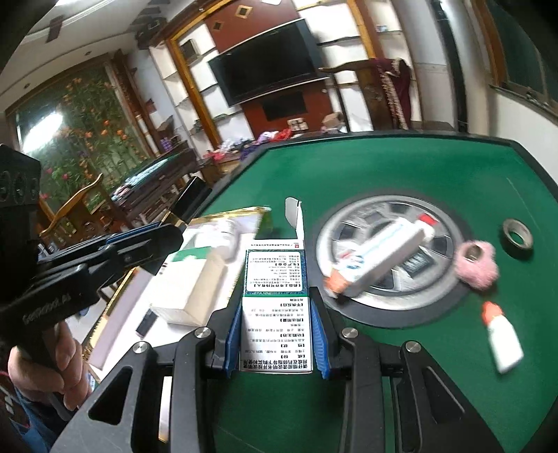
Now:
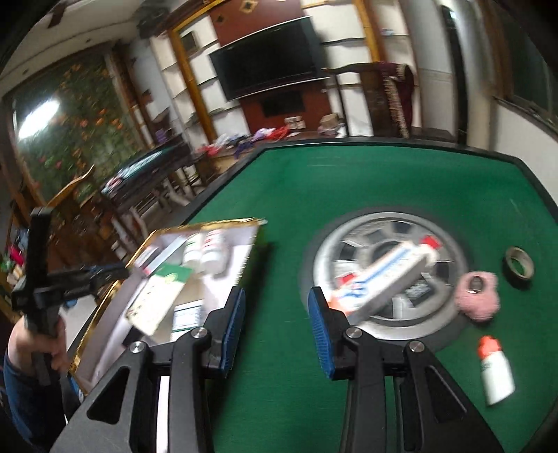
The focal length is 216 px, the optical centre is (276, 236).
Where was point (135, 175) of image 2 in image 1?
[142, 182]
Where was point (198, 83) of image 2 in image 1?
[200, 90]
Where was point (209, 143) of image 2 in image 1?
[215, 149]
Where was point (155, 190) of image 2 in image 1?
[163, 197]
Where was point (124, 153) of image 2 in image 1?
[130, 162]
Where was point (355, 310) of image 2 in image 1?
[355, 281]
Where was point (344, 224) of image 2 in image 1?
[344, 209]
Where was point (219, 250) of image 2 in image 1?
[228, 237]
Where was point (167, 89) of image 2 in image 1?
[169, 97]
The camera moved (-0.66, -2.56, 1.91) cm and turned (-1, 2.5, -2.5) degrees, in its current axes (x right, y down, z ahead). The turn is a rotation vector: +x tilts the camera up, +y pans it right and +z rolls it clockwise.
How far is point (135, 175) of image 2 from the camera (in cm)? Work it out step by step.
In image 1: (142, 182)
Lens distortion: too large to triangulate
Depth by eye ≈ 132.0 cm
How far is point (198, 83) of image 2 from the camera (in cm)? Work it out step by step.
In image 1: (200, 90)
Lens distortion: too large to triangulate
Depth by eye ≈ 215.0 cm
